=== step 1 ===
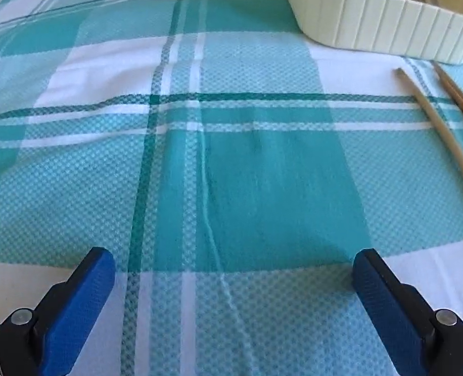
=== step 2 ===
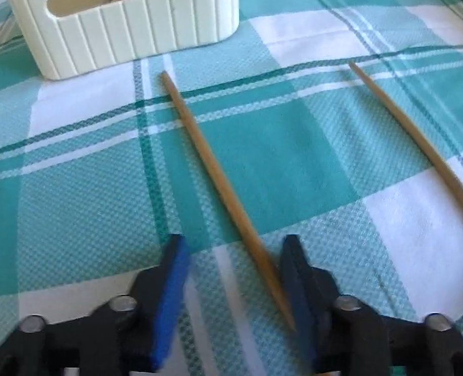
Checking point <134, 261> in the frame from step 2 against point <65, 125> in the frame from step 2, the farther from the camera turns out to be point <65, 125> in the frame from step 2.
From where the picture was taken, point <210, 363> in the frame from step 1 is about 9.5 cm away.
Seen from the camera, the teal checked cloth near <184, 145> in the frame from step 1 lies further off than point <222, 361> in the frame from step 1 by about 4.9 cm.
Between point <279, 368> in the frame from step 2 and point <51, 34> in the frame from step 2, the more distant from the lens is point <51, 34> in the frame from step 2.
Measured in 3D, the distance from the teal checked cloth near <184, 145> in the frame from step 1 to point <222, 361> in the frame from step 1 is 9.6 cm.
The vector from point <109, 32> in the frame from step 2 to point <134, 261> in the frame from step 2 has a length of 14.3 cm.
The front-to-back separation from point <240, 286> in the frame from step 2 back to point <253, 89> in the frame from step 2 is 5.9 cm.
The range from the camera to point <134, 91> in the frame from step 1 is 16.6 cm.
